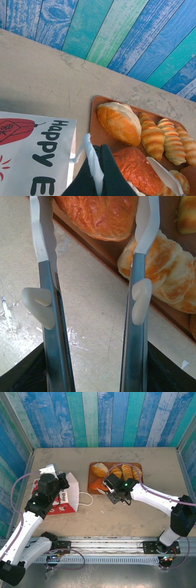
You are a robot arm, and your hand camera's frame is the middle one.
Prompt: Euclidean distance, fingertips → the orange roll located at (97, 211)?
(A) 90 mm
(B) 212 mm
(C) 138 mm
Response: (A)

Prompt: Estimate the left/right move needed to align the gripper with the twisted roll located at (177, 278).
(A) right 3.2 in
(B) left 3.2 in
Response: (A)

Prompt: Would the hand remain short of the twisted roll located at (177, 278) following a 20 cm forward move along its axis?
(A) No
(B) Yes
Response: (A)

